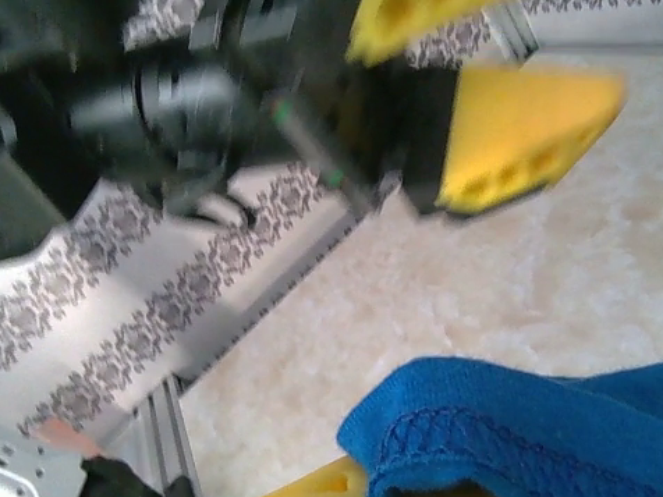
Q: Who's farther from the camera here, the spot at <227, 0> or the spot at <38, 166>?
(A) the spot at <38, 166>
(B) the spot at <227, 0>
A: A
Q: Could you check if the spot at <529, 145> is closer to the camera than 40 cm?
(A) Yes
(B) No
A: A
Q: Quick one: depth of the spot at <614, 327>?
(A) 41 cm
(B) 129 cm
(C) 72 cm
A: A
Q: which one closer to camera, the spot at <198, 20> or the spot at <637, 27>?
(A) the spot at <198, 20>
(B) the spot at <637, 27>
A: A
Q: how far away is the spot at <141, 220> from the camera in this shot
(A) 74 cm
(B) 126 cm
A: A
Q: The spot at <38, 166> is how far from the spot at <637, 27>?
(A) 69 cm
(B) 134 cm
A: A
